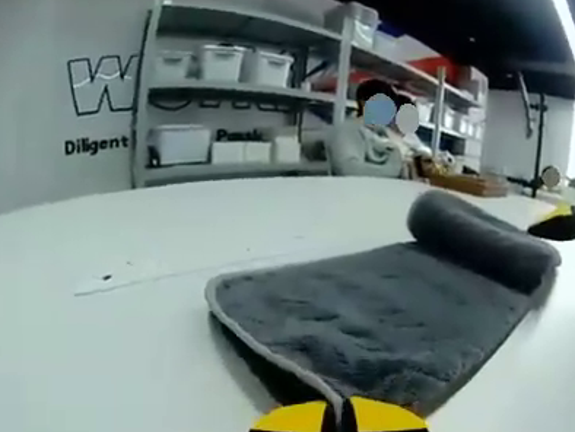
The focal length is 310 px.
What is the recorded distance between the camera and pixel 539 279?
226 mm

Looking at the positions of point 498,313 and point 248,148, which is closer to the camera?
point 498,313

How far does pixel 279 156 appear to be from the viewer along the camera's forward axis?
252.5cm

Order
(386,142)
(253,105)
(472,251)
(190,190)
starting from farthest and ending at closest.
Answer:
1. (253,105)
2. (386,142)
3. (190,190)
4. (472,251)

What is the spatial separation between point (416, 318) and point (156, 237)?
0.337 meters

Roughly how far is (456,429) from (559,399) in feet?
0.264

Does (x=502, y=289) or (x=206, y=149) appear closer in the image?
(x=502, y=289)

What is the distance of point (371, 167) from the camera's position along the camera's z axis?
147.5 centimetres

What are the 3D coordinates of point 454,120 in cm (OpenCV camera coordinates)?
(203.5, -129.2, 339.3)

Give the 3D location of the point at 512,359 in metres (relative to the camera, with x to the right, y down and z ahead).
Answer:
(0.147, 0.091, 0.148)

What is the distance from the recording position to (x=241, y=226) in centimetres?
44.4

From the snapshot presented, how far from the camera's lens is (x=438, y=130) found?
3.181m

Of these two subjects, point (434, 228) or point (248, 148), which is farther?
point (248, 148)

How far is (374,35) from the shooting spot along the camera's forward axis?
2.543m

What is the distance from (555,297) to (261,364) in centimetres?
31.0

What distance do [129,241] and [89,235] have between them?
9.4 cm

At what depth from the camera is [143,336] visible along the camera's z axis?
0.181m

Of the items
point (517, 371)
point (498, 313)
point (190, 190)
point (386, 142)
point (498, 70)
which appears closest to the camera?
point (517, 371)

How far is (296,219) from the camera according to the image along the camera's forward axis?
486 mm

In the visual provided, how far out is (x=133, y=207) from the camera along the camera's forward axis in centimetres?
57.2

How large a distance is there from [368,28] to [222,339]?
301.5cm

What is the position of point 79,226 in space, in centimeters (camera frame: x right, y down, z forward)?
(-36.2, 0.2, 44.9)

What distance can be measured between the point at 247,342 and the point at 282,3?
3.236m
